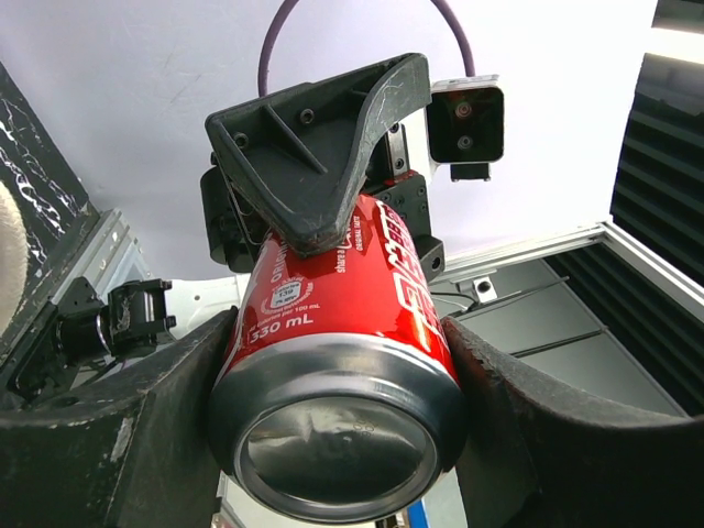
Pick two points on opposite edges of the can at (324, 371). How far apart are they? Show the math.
Actual size ≈ 6.1 cm
Endpoints: (208, 411), (442, 332)
Apparent size = √((442 - 208)² + (411 - 332)²) = 247 px
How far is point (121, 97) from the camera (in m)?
0.647
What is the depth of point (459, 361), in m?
0.109
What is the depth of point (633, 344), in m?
2.903
